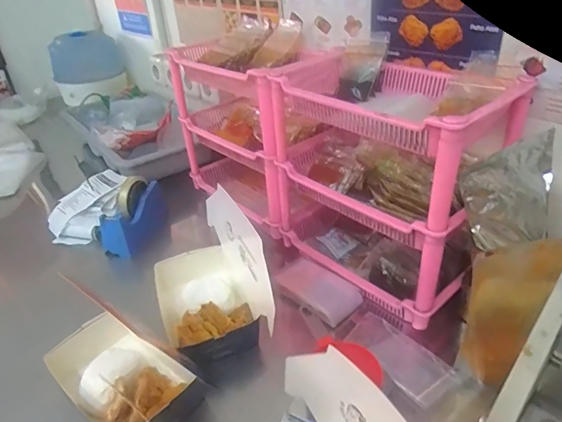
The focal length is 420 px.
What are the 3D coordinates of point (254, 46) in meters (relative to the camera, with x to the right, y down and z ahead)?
(-0.053, -0.334, 0.860)

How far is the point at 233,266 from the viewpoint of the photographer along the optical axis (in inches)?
28.46

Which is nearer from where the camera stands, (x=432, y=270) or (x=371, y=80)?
(x=432, y=270)

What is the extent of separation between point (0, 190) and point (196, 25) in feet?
2.13

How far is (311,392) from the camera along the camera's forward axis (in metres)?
0.44

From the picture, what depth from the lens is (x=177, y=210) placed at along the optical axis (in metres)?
1.12

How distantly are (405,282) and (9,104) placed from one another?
163.0 centimetres

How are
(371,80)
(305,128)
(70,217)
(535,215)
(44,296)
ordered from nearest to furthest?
(535,215) < (371,80) < (305,128) < (70,217) < (44,296)

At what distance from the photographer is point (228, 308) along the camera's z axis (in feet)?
2.12

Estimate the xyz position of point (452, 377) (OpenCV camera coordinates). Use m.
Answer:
(0.222, 0.215, 0.547)

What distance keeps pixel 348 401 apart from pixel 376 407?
0.107ft

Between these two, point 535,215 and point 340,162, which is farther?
point 340,162

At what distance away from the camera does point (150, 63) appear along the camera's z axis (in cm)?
123.3

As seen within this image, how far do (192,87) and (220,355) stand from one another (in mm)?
750

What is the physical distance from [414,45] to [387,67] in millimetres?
51

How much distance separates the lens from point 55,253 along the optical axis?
1253 mm

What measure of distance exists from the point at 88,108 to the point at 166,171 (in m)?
0.47

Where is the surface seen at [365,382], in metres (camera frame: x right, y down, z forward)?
(0.076, 0.155, 0.381)

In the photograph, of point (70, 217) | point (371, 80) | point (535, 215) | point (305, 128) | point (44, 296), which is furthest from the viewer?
point (44, 296)

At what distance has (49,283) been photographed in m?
1.32

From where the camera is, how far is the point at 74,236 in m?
0.89

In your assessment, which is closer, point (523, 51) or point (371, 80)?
point (523, 51)

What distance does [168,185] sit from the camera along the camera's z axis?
3.567ft
